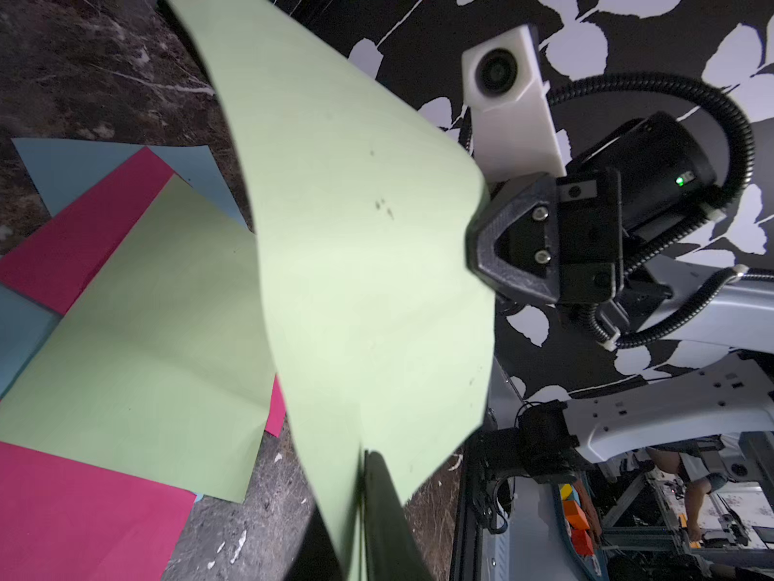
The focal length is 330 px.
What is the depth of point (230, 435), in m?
0.240
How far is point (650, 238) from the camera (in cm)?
21.3
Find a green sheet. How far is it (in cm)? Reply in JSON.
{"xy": [139, 394], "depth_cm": 20.7}
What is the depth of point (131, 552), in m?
0.177
